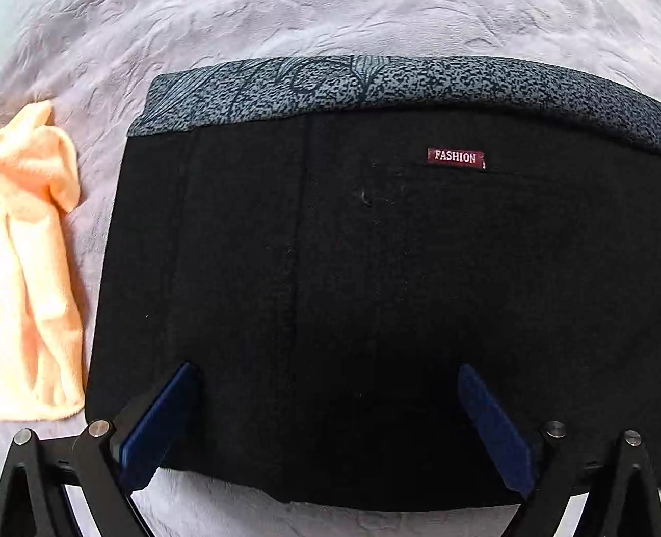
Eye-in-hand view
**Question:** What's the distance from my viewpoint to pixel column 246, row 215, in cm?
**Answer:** about 13.7 cm

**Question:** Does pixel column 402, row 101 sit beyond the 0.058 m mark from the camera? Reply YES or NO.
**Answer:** YES

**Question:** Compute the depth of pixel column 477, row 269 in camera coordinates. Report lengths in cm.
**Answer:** about 11.5 cm

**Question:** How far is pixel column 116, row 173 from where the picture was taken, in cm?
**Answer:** about 16.6 cm

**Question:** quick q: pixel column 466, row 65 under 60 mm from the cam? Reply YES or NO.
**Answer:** NO

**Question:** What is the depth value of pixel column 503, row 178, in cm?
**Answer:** about 11.7 cm

